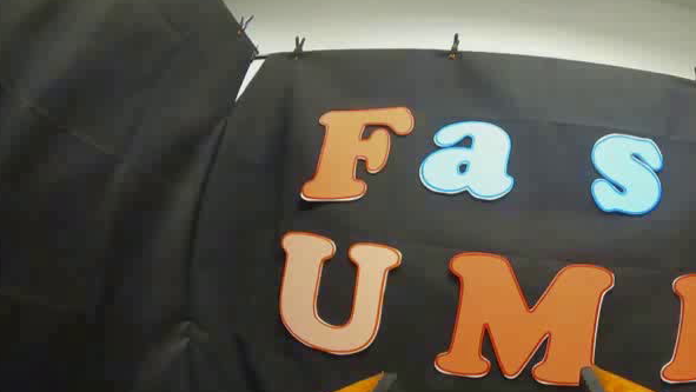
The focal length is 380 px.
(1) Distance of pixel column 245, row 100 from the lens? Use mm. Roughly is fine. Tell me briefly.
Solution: Depth: 1182 mm.
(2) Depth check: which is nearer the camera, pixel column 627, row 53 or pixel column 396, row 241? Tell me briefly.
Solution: Pixel column 396, row 241 sits closer.
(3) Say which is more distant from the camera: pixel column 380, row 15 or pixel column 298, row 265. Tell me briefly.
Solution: Pixel column 380, row 15 is farther.
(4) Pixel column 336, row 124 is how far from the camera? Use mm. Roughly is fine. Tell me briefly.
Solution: It's 1021 mm away.
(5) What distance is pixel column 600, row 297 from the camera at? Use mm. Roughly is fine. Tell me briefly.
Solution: The depth is 595 mm.
